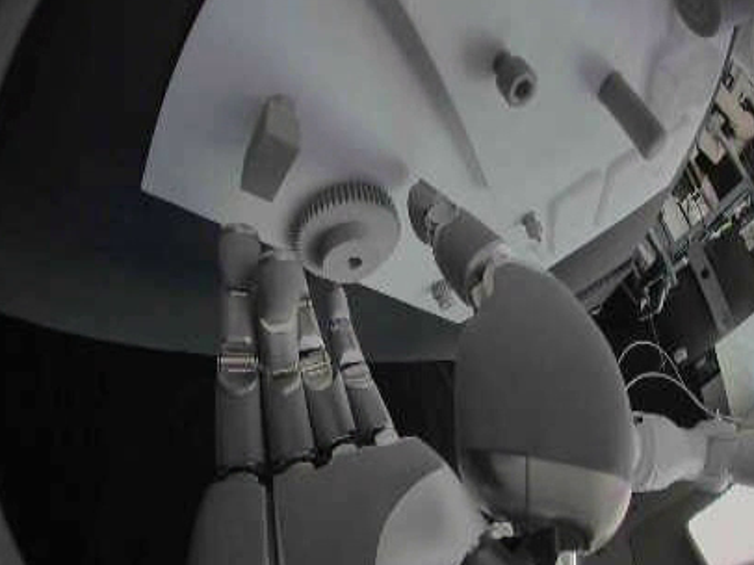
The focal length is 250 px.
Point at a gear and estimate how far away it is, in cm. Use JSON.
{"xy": [346, 223], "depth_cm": 12.0}
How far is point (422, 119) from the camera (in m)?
0.101
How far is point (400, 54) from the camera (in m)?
0.075
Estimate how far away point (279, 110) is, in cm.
6.9
